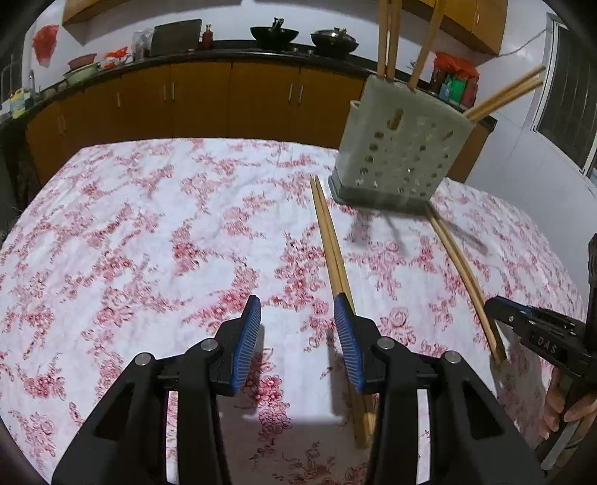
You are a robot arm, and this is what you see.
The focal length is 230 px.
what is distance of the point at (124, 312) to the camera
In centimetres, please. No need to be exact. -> 13 centimetres.
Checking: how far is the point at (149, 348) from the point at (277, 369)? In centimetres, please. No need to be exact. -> 8 centimetres.
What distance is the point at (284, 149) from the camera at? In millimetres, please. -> 326 millimetres.
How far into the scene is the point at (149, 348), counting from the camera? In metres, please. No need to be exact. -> 0.12 metres.
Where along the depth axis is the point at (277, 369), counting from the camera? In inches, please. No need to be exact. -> 5 inches.
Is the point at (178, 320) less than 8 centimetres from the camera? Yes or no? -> No.
